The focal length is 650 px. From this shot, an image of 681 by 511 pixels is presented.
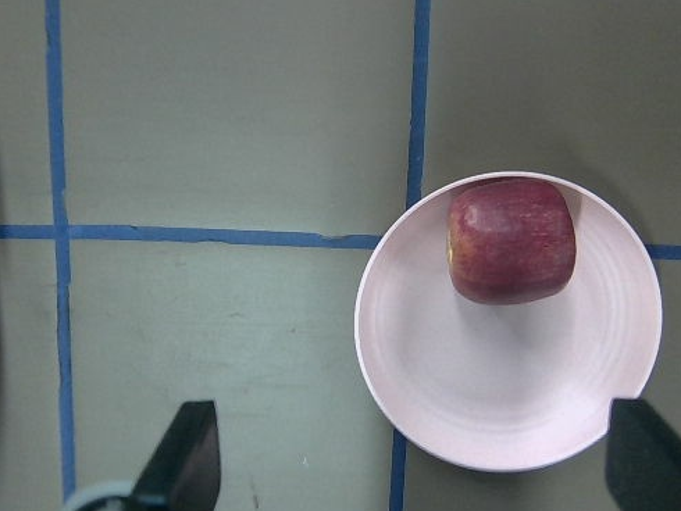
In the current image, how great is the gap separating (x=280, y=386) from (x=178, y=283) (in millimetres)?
101

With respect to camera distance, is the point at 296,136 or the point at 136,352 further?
the point at 136,352

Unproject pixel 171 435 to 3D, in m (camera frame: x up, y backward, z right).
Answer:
(-0.036, -0.129, -0.033)

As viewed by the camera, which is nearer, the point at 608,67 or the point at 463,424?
the point at 608,67

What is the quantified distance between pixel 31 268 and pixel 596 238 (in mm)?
384

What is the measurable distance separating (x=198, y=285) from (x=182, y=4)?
185 millimetres

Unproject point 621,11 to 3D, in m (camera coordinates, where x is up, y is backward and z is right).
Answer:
(0.155, -0.408, 0.179)

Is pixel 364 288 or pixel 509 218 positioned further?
pixel 364 288

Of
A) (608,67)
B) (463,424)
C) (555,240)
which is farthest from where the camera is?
(463,424)

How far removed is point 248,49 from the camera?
1.401 ft

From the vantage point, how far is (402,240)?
1.376 feet

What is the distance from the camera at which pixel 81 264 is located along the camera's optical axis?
1.498 ft

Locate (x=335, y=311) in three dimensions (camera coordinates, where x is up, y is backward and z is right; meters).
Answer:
(-0.039, -0.451, -0.003)

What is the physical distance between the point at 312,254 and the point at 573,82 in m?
0.21

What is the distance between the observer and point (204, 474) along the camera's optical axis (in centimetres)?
13.5

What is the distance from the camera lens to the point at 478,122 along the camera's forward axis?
42.5 cm

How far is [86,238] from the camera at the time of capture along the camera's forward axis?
453mm

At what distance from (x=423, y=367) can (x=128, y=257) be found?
0.22 meters

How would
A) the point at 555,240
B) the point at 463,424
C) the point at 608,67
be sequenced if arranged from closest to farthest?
the point at 555,240, the point at 608,67, the point at 463,424

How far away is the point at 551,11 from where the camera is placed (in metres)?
0.41

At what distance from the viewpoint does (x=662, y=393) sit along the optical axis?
0.45 metres

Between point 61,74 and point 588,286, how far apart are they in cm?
37.7

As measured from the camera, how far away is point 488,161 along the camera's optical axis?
428 mm
